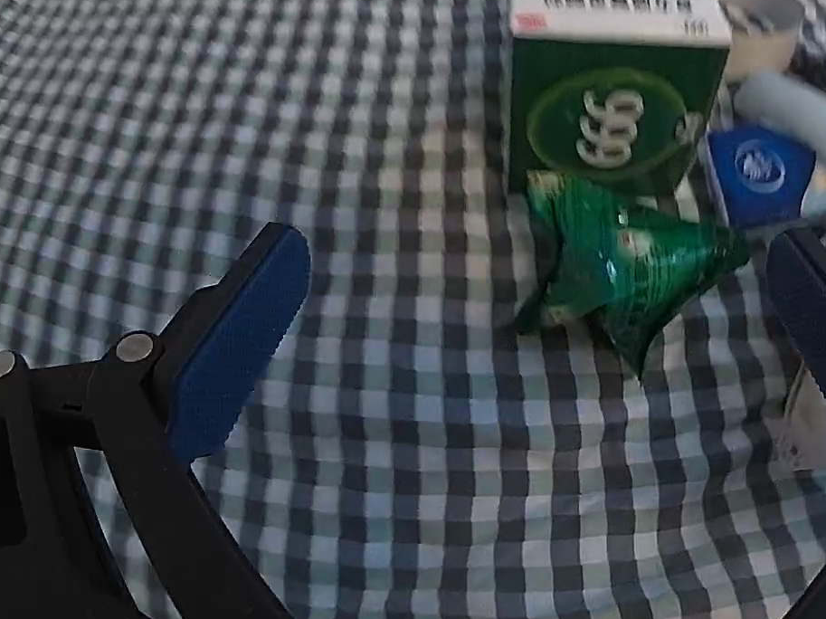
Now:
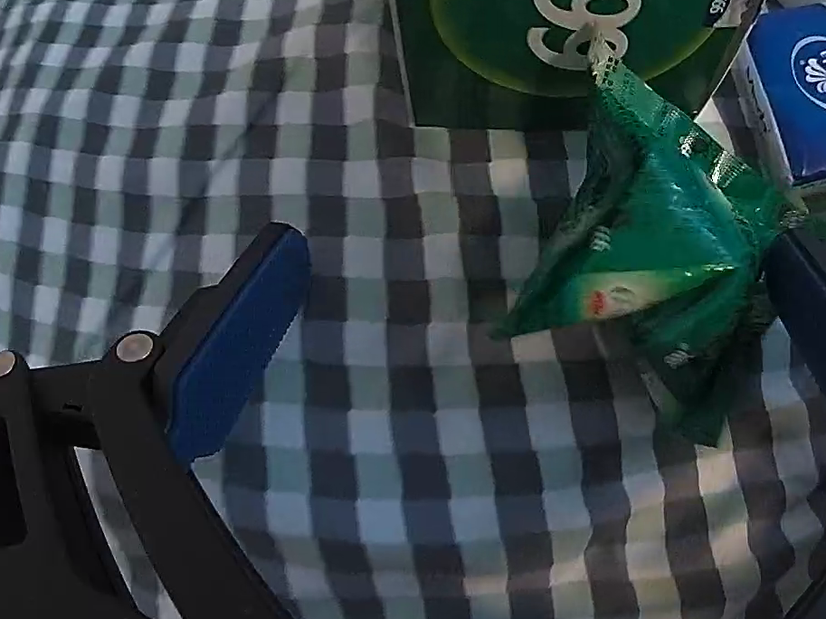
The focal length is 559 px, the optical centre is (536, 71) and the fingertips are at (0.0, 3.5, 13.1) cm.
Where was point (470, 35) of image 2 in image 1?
[546, 145]
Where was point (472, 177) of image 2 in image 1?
[541, 222]
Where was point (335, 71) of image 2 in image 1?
[457, 159]
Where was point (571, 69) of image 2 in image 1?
[599, 164]
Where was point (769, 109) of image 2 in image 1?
[719, 186]
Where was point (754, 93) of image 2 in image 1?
[712, 176]
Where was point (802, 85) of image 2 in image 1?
[740, 173]
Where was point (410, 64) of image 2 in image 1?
[511, 158]
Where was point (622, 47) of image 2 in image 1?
[628, 153]
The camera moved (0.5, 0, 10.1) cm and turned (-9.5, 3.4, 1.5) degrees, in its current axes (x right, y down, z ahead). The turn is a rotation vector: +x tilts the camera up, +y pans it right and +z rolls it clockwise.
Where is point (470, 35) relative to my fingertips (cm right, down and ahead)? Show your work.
In image 1: (546, 145)
Lens distortion: small
Without the rotation = (546, 145) rotated by (9.5, -3.4, -1.5) degrees = (514, 52)
Parallax in x = 514 - 470 = 44 px
Pixels from centre = 514 - 536 = -22 px
Depth = (focal length * move right - pixels from centre * move ahead) / parallax = (559 * 0.5 - (-22) * 10.1) / 44 = (279.5 - (-222.2)) / 44 = 501.7 / 44 = 11.4 cm
Right of the camera = (x - centre x) * depth / focal length = (470 - 536) * 11.4 / 559 = -1.3 cm
Down from the camera = (y - centre y) * depth / focal length = (35 - 71) * 11.4 / 559 = -0.7 cm
From the fingertips = (right, down, depth) - fingertips = (-1.3, -0.7, 11.4) - (0.0, 3.5, 13.1) = (-1.3, -4.2, -1.7) cm
Would the fingertips close on that exact spot? no
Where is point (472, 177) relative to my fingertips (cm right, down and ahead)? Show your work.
In image 1: (541, 222)
Lens distortion: too large to triangulate
Estimated depth ≈ 13.2 cm
Right of the camera = (x - centre x) * depth / focal length = (472 - 536) * 13.2 / 559 = -1.5 cm
Down from the camera = (y - centre y) * depth / focal length = (177 - 71) * 13.2 / 559 = 2.5 cm
From the fingertips = (right, down, depth) - fingertips = (-1.5, 2.5, 13.2) - (0.0, 3.5, 13.1) = (-1.5, -1.0, 0.1) cm
Would the fingertips close on that exact spot? yes
